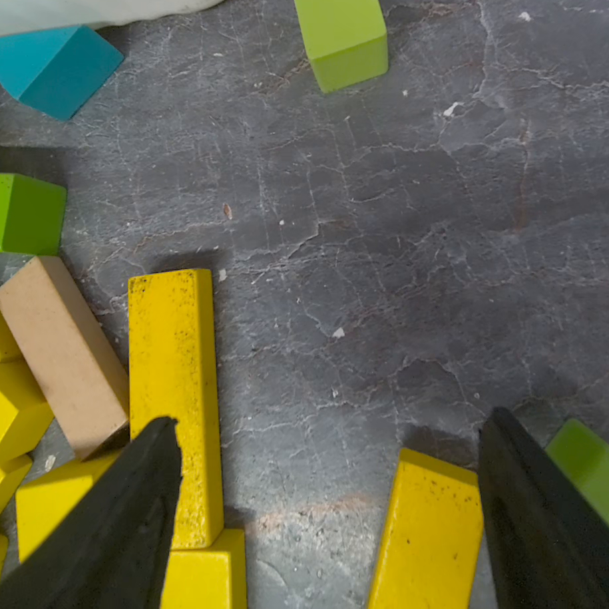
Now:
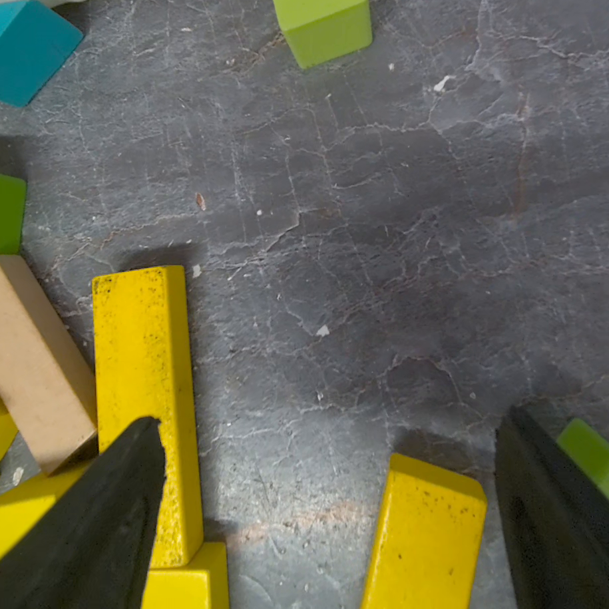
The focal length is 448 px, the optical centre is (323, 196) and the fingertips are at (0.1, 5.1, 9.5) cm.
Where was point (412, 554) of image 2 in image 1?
[420, 539]
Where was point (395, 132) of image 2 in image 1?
[408, 152]
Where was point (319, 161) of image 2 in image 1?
[338, 177]
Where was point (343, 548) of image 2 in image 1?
[354, 537]
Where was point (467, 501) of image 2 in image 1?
[471, 491]
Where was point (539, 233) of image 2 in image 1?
[539, 247]
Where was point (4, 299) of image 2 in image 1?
[46, 296]
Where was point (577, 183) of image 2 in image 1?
[573, 202]
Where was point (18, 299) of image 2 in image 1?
[58, 297]
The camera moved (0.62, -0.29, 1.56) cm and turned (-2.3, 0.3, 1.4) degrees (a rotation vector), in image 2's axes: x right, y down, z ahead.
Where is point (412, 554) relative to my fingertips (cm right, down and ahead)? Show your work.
In image 1: (420, 539)
Lens distortion: small
Corrected for the turn = (420, 539) rotated by (2.3, -0.3, -1.4) degrees = (423, 509)
Parallax in y = 509 - 554 = -45 px
Pixels from centre = 509 - 196 = 313 px
Depth = (focal length * move down - pixels from centre * move ahead) / parallax = (448 * (-0.29) - 313 * 1.56) / (-45) = (-129.92 - 488.28) / (-45) = -618.2 / (-45) = 13.7 cm
Right of the camera ~ 2.8 cm
Down from the camera ~ 10.2 cm
Offset = (right, down, depth) - fingertips = (2.8, 10.2, 13.7) - (0.1, 5.1, 9.5) = (2.7, 5.1, 4.2) cm
Between the fingers? no
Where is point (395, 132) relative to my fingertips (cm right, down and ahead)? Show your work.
In image 1: (408, 152)
Lens distortion: small, but non-square pixels can throw off triangulation
Depth ~ 16.8 cm
Right of the camera ~ 2.7 cm
Down from the camera ~ -2.2 cm
Offset = (right, down, depth) - fingertips = (2.7, -2.2, 16.8) - (0.1, 5.1, 9.5) = (2.6, -7.3, 7.3) cm
Between the fingers? no
